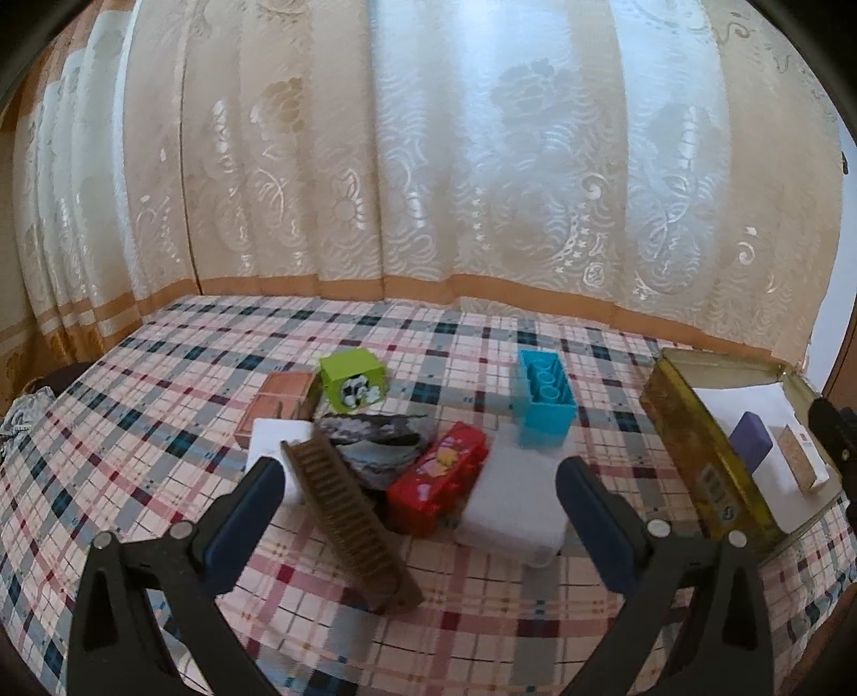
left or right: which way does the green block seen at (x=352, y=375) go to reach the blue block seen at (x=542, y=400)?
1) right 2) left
1
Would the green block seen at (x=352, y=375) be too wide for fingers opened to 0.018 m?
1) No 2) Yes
2
